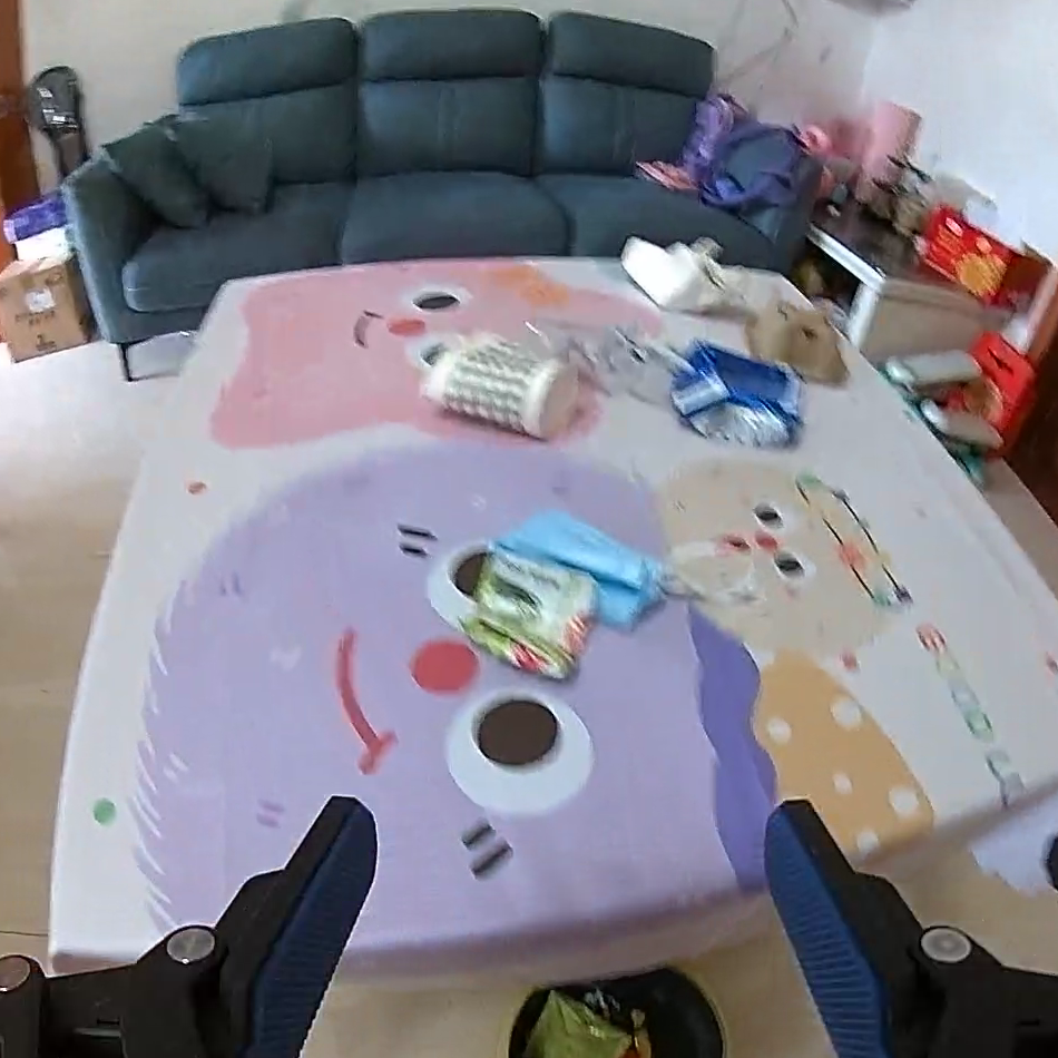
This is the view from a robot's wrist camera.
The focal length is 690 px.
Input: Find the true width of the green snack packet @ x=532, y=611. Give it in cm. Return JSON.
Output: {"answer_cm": 6.6}
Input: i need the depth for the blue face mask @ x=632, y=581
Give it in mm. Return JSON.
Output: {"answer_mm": 366}
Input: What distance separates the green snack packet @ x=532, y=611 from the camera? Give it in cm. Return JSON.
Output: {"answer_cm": 37.4}
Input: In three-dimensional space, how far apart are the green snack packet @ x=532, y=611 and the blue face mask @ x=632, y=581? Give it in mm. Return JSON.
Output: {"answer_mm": 56}
